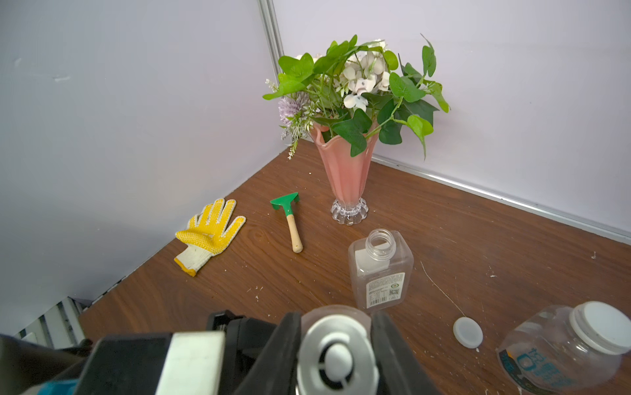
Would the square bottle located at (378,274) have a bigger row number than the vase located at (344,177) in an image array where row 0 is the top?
yes

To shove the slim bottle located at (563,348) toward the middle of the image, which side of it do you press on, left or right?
right

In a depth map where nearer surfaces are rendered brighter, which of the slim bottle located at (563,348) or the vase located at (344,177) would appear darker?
the vase

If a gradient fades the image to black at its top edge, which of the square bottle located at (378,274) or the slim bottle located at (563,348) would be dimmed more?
the square bottle

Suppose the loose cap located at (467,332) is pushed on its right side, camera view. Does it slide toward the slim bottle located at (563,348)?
no

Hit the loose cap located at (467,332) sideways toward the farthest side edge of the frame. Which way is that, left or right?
left

